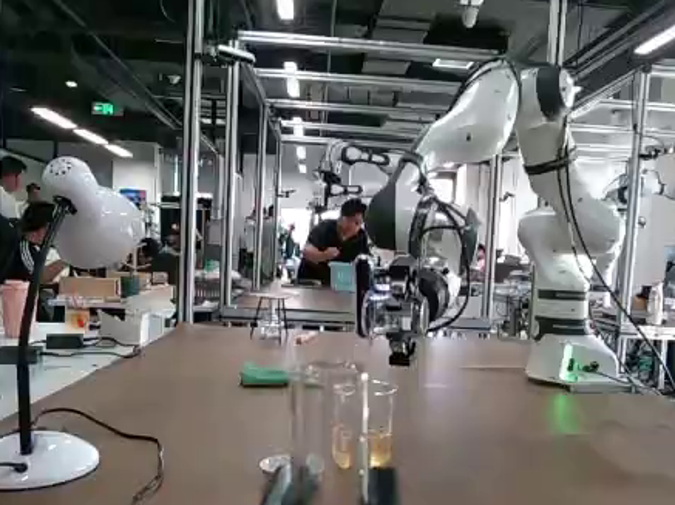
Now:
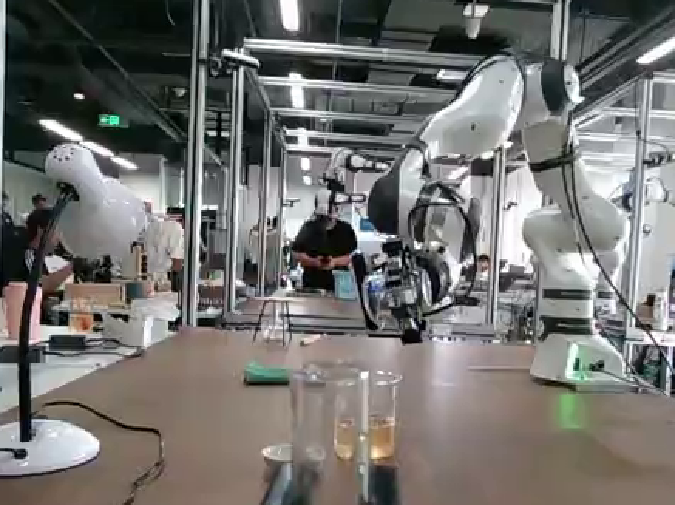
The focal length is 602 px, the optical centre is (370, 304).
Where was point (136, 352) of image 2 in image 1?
[133, 352]
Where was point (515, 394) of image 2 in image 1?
[510, 395]
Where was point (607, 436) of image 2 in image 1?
[601, 441]
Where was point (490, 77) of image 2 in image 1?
[485, 86]
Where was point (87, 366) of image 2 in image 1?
[84, 368]
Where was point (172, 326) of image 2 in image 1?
[168, 323]
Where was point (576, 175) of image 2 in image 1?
[572, 178]
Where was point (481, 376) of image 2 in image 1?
[476, 375]
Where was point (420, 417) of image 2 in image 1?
[416, 422]
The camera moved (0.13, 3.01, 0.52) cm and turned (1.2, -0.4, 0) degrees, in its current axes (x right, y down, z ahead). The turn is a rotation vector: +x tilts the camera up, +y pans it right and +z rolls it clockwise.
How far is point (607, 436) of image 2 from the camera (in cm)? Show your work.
In image 1: (601, 441)
Lens distortion: small
Corrected for the turn = (601, 441) rotated by (-1.2, 0.4, 0) degrees = (607, 455)
Parallax in y = 455 − 436 = 19 px
Pixels from centre = 455 − 304 = 151 px
Depth = (focal length × move down − pixels from centre × move ahead) / parallax = (602 × 3.01 − 151 × 0.52) / 19 = (1812.02 − 78.52) / 19 = 1733.5 / 19 = 91.2 cm
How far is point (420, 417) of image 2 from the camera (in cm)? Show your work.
In image 1: (416, 422)
Lens distortion: small
Corrected for the turn = (416, 422) rotated by (-1.2, 0.4, 0) degrees = (420, 435)
Parallax in y = 435 − 417 = 18 px
Pixels from centre = 435 − 304 = 131 px
Depth = (focal length × move down − pixels from centre × move ahead) / parallax = (602 × 3.01 − 131 × 0.52) / 18 = (1812.02 − 68.12) / 18 = 1743.9 / 18 = 96.9 cm
